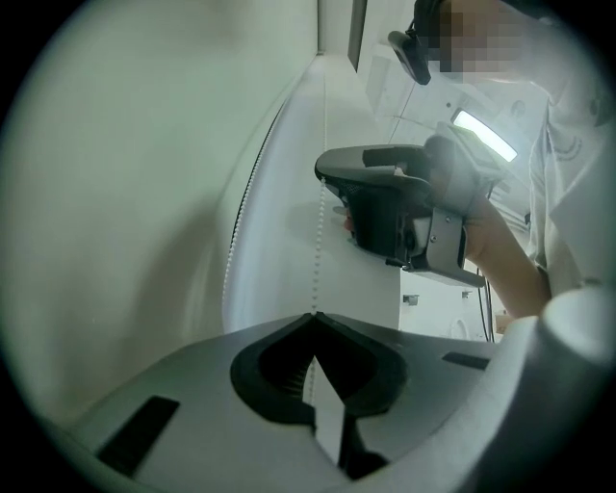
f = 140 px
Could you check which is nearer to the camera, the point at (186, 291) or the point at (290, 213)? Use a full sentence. Out of the point at (186, 291) and the point at (290, 213), closest to the camera is the point at (186, 291).
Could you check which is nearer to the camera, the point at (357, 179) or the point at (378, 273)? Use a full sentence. Out of the point at (357, 179) and the point at (378, 273), closest to the camera is the point at (357, 179).
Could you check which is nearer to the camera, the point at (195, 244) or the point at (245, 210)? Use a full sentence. Out of the point at (195, 244) and the point at (245, 210), closest to the camera is the point at (195, 244).
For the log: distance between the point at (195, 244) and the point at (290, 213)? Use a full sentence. The distance from the point at (195, 244) to the point at (290, 213) is 12.6 centimetres.
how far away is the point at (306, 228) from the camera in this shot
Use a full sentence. The z-distance from the camera to the point at (306, 228) is 18.7 centimetres.
